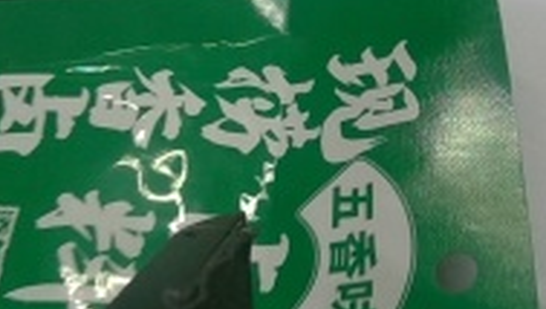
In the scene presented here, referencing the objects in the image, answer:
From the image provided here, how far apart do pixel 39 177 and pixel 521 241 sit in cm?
10.2

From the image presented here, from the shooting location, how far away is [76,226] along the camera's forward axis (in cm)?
13.7

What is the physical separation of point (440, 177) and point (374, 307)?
2.8 centimetres

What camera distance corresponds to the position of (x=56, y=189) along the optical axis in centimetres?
14.3

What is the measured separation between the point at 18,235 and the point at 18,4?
0.069 m

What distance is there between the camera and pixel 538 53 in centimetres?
15.7

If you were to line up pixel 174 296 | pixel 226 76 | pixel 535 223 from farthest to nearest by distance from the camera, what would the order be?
1. pixel 226 76
2. pixel 535 223
3. pixel 174 296

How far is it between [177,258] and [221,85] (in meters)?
0.075

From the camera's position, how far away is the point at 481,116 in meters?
0.120

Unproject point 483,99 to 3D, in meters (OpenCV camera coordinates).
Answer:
(0.042, -0.011, 0.121)

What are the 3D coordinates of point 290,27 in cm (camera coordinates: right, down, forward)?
(0.5, -3.1, 15.8)

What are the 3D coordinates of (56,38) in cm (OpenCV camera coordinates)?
(-5.1, -2.7, 16.9)

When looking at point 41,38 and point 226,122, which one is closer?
point 226,122

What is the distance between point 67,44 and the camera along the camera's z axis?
167mm

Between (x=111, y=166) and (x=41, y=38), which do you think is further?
(x=41, y=38)

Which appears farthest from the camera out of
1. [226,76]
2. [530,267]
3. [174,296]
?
[226,76]

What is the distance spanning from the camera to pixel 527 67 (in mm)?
155

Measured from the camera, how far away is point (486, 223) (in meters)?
0.107

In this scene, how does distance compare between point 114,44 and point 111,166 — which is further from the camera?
point 114,44

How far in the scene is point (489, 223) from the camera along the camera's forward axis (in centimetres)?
10.7

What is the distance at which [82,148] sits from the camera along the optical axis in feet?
0.486

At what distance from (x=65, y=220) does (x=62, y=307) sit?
0.063ft
